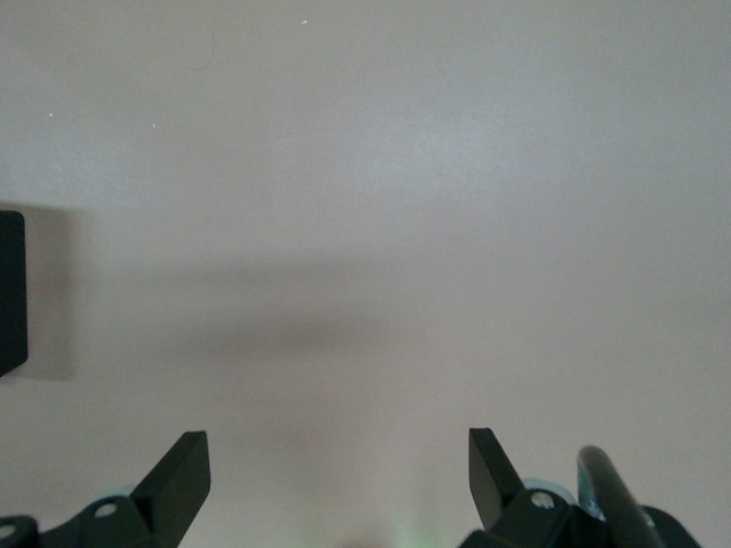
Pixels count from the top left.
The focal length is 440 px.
Depth estimate for pixel x=219, y=96, please. Reply in plain English.
Seen from the camera, pixel x=219, y=96 lies at a depth of 22.7in.
Depth estimate for pixel x=26, y=81, please. Reply in plain English.
Seen from the camera, pixel x=26, y=81 lies at a depth of 22.7in.
Depth estimate for pixel x=634, y=422, please. Reply in plain English.
Seen from the camera, pixel x=634, y=422 lies at a depth of 25.5in.
Depth estimate for pixel x=633, y=490, please. Reply in plain English.
Seen from the camera, pixel x=633, y=490 lies at a depth of 26.2in.
Depth estimate for pixel x=218, y=231, please. Reply in plain English.
Seen from the camera, pixel x=218, y=231 lies at a depth of 23.9in.
Depth estimate for pixel x=457, y=315, please. Reply in plain English.
Seen from the camera, pixel x=457, y=315 lies at a depth of 24.5in.
